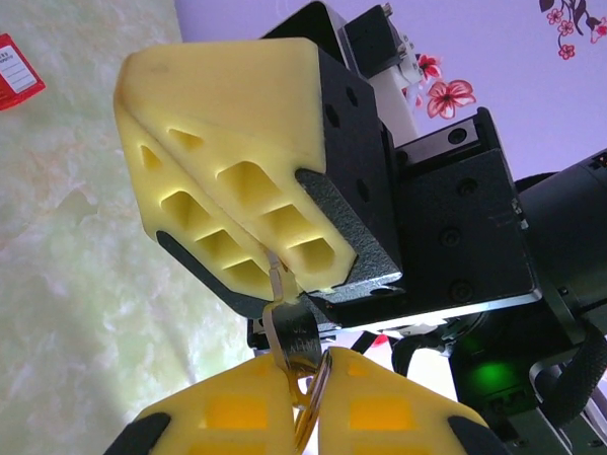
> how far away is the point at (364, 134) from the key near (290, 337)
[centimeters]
5.0cm
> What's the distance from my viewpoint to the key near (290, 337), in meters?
0.086m
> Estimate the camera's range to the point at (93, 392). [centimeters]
33.7cm
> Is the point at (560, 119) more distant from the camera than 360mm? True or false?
true
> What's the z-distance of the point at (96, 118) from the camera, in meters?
0.408m
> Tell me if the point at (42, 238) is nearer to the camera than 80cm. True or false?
true
